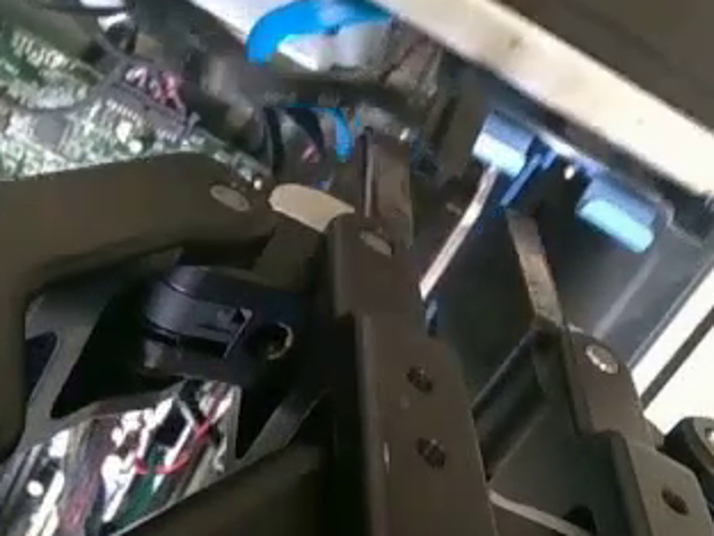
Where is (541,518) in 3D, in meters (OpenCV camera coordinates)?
(0.020, 0.027, 0.097)

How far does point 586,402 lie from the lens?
0.380 ft

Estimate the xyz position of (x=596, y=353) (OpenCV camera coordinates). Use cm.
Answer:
(3.4, 1.2, 12.6)

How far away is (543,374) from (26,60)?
276mm

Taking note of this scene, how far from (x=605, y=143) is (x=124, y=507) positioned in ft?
0.792

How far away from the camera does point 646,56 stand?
0.535 feet

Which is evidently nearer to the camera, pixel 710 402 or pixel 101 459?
pixel 101 459

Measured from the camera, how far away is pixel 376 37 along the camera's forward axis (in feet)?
0.755

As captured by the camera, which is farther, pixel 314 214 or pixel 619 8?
pixel 619 8

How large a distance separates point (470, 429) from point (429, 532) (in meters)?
0.017

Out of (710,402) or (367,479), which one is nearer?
(367,479)

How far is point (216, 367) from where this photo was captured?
11.9cm

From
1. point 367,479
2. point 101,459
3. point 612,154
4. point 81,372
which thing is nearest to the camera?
point 367,479

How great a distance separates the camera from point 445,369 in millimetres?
100

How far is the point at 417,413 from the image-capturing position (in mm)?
91

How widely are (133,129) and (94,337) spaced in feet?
0.810

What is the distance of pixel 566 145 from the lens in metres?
0.186

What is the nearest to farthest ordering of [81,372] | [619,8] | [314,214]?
[81,372] → [314,214] → [619,8]

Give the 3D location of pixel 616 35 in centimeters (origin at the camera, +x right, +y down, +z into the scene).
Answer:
(4.8, -4.2, 16.2)

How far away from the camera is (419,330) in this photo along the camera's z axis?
0.108 meters

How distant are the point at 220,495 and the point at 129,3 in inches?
5.11

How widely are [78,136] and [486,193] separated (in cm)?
19.8

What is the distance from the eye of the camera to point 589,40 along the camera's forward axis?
164 millimetres
